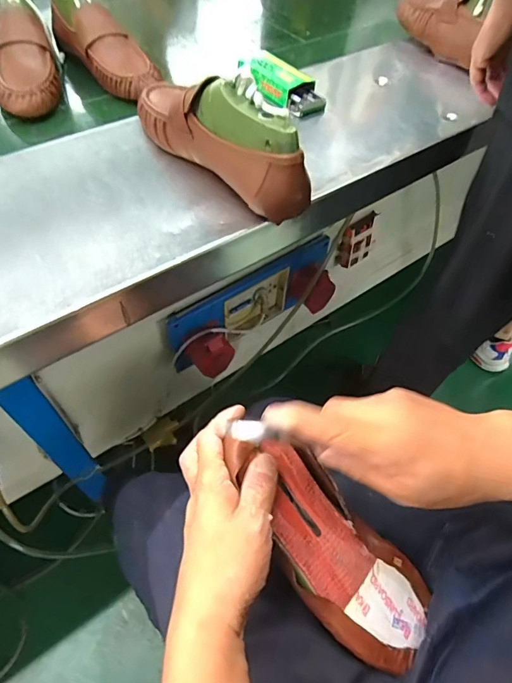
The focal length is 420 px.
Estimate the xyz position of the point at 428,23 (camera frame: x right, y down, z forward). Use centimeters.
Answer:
(26.7, -49.4, 65.4)

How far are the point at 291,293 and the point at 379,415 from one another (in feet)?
1.90

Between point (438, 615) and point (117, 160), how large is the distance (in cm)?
53.2

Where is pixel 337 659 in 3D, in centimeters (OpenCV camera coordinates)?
(6.5, 25.4, 33.7)

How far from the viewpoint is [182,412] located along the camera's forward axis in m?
1.01

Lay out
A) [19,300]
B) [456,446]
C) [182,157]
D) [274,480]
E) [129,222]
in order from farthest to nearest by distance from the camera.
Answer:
[182,157] → [129,222] → [19,300] → [274,480] → [456,446]

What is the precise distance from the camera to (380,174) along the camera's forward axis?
487mm

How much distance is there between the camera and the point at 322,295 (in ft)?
2.67

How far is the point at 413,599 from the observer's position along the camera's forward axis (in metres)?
0.37

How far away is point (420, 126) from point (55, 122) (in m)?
0.51

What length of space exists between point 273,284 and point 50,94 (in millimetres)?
457

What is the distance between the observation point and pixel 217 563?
0.870 ft

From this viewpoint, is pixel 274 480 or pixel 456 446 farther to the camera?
pixel 274 480

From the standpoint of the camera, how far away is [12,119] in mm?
601

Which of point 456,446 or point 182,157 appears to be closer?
point 456,446

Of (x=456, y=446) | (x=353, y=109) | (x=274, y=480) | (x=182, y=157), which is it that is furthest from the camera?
(x=353, y=109)

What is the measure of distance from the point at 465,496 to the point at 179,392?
0.62 m

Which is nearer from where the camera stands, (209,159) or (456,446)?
(456,446)

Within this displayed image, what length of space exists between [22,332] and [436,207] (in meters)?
0.96

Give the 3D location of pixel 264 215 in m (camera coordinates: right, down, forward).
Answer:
(0.008, -0.125, 0.417)

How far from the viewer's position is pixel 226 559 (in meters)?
0.27

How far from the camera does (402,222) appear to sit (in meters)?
1.00

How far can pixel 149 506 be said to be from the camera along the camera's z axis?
466 mm
